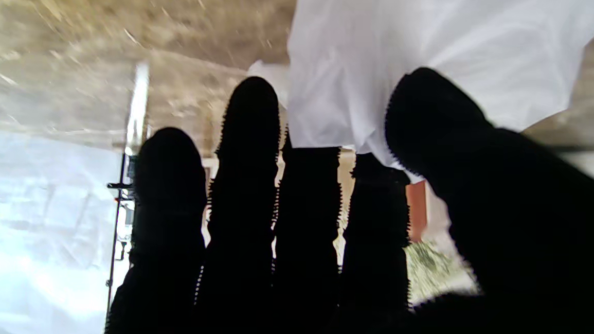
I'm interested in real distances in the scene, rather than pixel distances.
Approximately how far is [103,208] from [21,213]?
0.421 m

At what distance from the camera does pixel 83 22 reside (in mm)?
143

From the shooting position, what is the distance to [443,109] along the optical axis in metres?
0.069

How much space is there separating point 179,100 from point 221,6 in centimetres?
14.0

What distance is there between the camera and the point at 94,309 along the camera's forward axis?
4.381 feet

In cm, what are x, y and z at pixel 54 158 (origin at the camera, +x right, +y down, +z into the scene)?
(-130.5, -4.8, 149.9)

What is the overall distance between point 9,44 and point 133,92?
81mm

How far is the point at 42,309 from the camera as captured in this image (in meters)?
1.324

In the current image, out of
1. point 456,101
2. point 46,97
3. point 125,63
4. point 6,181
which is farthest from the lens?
point 6,181

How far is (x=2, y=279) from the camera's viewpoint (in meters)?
1.360

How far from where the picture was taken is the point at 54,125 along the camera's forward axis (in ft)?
1.128

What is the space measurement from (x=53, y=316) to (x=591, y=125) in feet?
6.385

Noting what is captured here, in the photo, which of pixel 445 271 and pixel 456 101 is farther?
pixel 445 271

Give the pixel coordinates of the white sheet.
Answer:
(388, 43)

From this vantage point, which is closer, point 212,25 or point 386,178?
point 386,178

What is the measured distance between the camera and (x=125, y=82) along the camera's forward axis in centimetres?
21.6

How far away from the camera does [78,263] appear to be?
136.1cm

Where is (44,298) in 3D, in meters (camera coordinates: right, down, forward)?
(-1.212, 0.631, 1.332)
